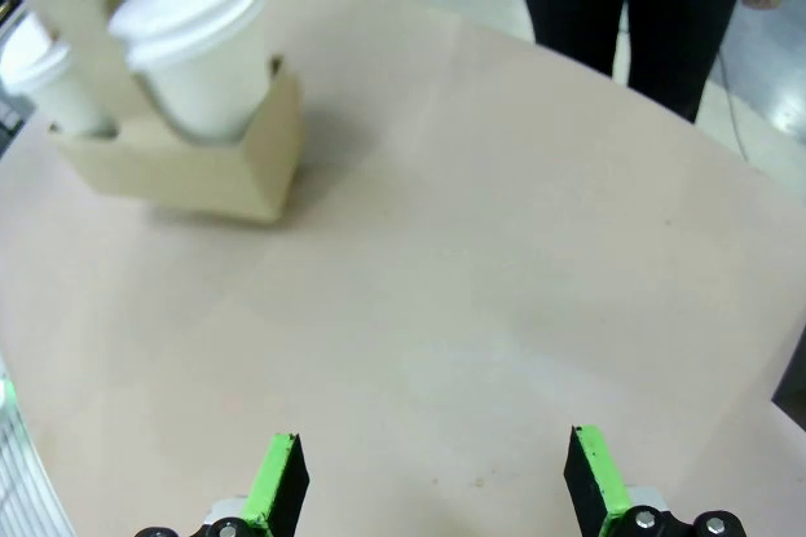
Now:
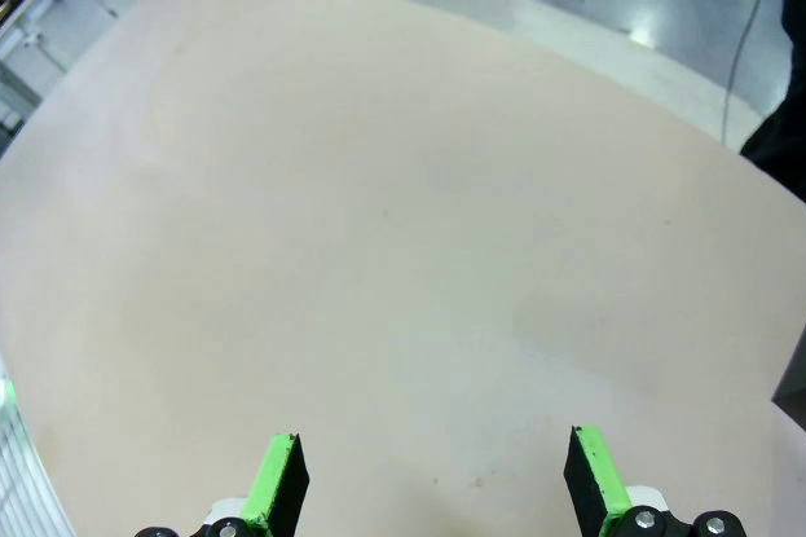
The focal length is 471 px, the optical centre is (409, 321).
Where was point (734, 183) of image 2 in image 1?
[733, 183]
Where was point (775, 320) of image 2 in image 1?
[774, 320]
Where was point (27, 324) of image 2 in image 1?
[27, 324]
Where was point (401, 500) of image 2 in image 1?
[401, 500]
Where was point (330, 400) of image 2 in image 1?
[330, 401]
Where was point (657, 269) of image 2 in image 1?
[657, 270]
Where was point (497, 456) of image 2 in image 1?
[497, 456]
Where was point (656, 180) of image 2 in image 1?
[656, 181]
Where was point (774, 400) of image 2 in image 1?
[773, 400]
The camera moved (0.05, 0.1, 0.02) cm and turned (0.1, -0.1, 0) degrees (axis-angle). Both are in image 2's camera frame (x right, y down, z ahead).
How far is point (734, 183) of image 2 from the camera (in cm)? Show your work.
Same point in image 1: (733, 183)
Lens distortion: too large to triangulate
Estimated depth ≈ 28.1 cm
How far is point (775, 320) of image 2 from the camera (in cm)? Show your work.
Same point in image 1: (774, 320)
Lens distortion: too large to triangulate
Estimated depth ≈ 24.7 cm
